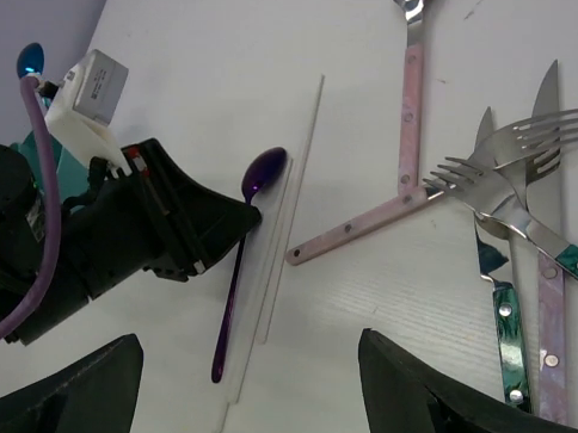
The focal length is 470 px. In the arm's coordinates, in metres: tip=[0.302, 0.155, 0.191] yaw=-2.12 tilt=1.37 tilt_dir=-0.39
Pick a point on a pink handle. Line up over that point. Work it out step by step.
Pink handle: at (413, 56)
Going straight down, the gripper lands at: (443, 410)
Error right in the image ~ 0.029 m (as if seen from straight overhead; perspective puts the point's pixel left of the landing spot)
Error up in the image ~ 0.240 m
Image right, in the arm's axes = (cos(yaw), sin(yaw)) = (cos(-2.12), sin(-2.12)) = (-0.522, -0.853)
Image up, in the arm's axes = (-sin(yaw), cos(yaw)) = (0.853, -0.522)
Move = error right * image right + error up * image up = 0.029 * (-0.522, -0.853) + 0.240 * (0.853, -0.522) = (0.190, -0.150) m
Target = tip + move = (0.302, 0.155) + (0.190, -0.150) = (0.492, 0.005) m
Length of the move = sqrt(0.190**2 + (-0.150)**2) = 0.242 m
Lined up before moving (within 0.02 m)? 0.242 >= 0.02, so no
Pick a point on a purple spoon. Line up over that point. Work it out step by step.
Purple spoon: at (268, 165)
Going straight down, the gripper lands at: (443, 410)
Error right in the image ~ -0.102 m
Error up in the image ~ 0.209 m
Image right, in the arm's axes = (cos(yaw), sin(yaw)) = (cos(-2.12), sin(-2.12)) = (-0.522, -0.853)
Image up, in the arm's axes = (-sin(yaw), cos(yaw)) = (0.853, -0.522)
Move = error right * image right + error up * image up = -0.102 * (-0.522, -0.853) + 0.209 * (0.853, -0.522) = (0.232, -0.022) m
Target = tip + move = (0.302, 0.155) + (0.232, -0.022) = (0.534, 0.133) m
Length of the move = sqrt(0.232**2 + (-0.022)**2) = 0.233 m
Lined up before moving (within 0.02 m)? 0.233 >= 0.02, so no
